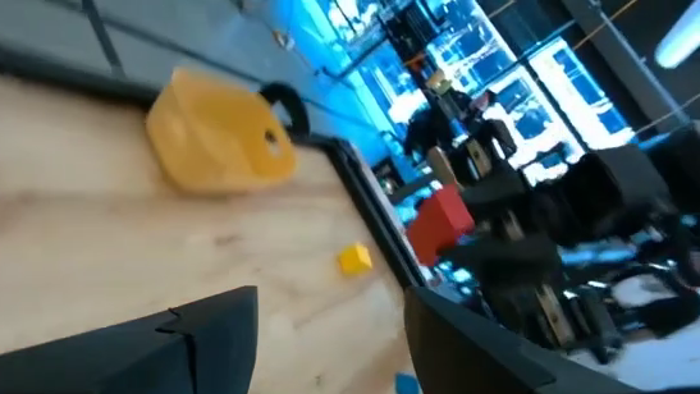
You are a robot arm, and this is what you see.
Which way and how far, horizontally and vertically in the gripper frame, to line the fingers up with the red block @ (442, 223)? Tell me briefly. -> Go 0.084 m right and 0.029 m down.
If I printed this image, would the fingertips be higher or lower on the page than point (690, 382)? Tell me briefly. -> The fingertips are higher in the image.
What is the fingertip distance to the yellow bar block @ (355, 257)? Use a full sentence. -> The yellow bar block @ (355, 257) lies roughly 0.435 m from the fingertips.
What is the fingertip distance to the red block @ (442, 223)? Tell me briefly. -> The red block @ (442, 223) lies roughly 0.181 m from the fingertips.
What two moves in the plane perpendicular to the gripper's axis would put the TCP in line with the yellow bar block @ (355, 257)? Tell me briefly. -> You'd move 0.067 m right and 0.157 m down.
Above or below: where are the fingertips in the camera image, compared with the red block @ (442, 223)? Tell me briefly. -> In the camera image, the fingertips are below the red block @ (442, 223).
